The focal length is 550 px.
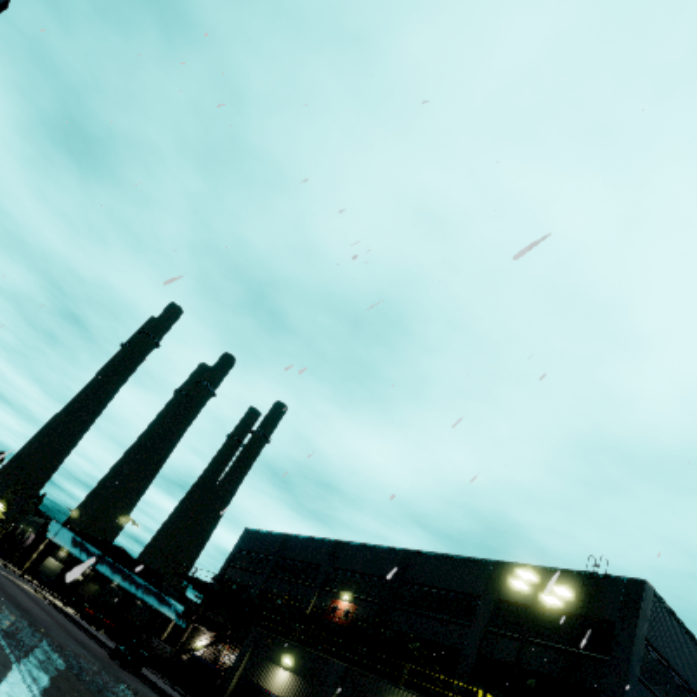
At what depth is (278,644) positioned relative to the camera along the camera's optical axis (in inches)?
1158

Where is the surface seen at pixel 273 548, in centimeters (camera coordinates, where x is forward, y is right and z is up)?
(5197, -737, -1922)

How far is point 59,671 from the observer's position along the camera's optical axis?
1554cm

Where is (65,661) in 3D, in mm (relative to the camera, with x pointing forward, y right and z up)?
(18295, -9819, -10800)

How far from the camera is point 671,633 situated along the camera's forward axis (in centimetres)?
2827

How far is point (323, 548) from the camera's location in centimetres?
4670

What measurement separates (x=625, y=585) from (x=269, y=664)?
61.5 feet

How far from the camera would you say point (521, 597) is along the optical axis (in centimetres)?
3115

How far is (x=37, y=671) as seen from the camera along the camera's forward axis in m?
13.5

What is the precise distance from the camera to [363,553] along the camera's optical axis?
42796 millimetres

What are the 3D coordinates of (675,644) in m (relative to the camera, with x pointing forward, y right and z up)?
(28.29, 16.64, -15.18)

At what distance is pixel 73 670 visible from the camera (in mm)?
17558

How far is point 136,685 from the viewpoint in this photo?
81.1 ft
